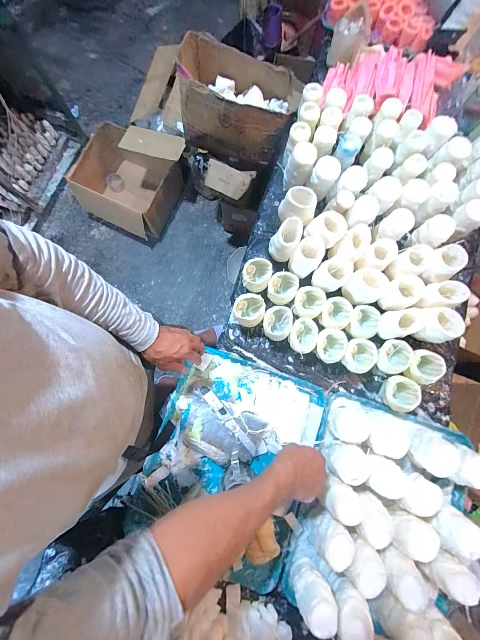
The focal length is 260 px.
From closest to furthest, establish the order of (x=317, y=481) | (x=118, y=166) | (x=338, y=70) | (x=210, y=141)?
1. (x=317, y=481)
2. (x=338, y=70)
3. (x=210, y=141)
4. (x=118, y=166)

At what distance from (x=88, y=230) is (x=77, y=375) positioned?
1384 millimetres

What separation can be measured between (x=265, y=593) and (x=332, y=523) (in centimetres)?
20.2

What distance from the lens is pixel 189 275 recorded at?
138.9 centimetres

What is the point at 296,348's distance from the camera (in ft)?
2.032

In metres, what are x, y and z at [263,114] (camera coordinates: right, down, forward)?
(0.074, -0.640, 0.820)

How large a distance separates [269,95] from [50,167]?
1.157 metres

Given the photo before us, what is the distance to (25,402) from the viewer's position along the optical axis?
0.708ft

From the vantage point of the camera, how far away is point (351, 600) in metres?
0.497

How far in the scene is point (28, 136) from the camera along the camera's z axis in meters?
1.253

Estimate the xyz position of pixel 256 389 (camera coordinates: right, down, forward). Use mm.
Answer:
(40, 167, 632)

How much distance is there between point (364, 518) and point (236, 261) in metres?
1.037

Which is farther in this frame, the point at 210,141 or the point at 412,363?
the point at 210,141

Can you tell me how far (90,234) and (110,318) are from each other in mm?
1202

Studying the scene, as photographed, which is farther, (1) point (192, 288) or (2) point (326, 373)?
(1) point (192, 288)

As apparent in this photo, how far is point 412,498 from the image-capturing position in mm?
523

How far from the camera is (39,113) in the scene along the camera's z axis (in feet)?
4.242

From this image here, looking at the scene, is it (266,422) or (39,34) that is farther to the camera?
(39,34)

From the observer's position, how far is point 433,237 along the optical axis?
588 mm

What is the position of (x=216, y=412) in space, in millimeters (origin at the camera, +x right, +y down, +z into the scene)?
(-54, 209, 598)

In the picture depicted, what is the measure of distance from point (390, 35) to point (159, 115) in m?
0.893

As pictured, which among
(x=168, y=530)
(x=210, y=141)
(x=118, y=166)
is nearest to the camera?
(x=168, y=530)

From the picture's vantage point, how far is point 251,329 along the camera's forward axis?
2.166ft
